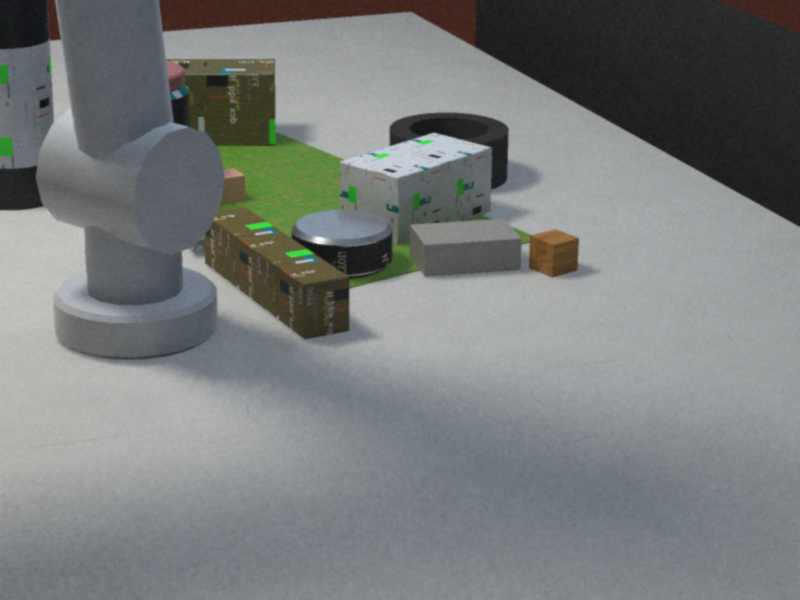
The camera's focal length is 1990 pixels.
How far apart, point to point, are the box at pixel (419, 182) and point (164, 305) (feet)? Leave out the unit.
1
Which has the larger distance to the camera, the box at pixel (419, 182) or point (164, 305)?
box at pixel (419, 182)
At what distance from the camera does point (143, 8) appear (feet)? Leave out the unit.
5
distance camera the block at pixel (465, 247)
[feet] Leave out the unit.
5
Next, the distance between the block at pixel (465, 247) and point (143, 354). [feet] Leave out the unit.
1
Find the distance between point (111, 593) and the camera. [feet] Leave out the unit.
4
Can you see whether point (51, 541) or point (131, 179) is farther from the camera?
point (131, 179)
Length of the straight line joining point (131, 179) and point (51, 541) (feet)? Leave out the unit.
1
